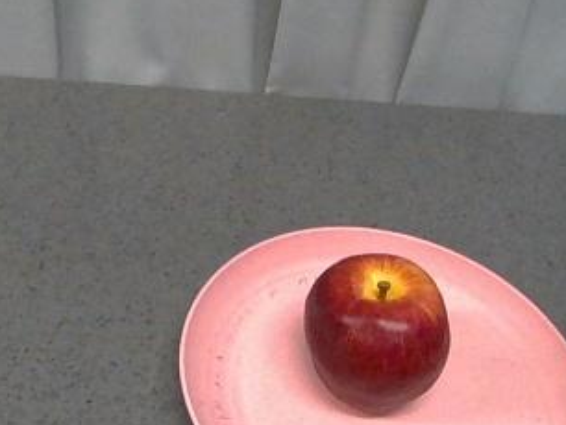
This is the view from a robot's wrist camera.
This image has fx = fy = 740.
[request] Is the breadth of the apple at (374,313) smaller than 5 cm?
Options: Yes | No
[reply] No
